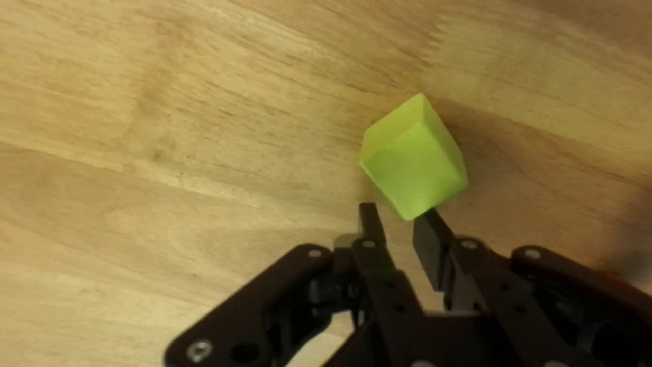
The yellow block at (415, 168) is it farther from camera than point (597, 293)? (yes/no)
yes

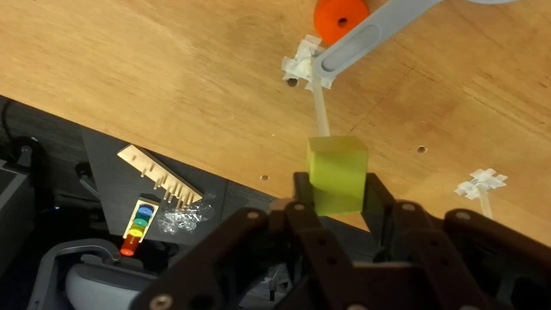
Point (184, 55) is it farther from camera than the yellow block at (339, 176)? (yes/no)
yes

